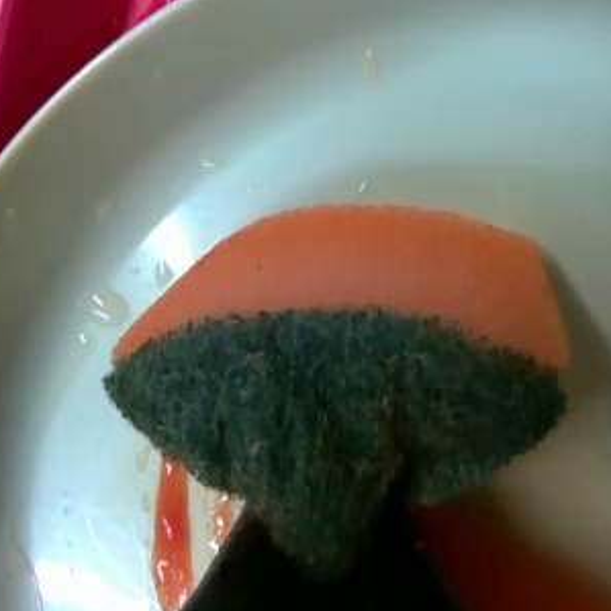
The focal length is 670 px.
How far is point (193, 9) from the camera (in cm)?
8.9
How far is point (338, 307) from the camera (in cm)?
7.1
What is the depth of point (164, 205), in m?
0.099
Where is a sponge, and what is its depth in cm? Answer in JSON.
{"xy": [340, 360], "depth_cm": 6.9}
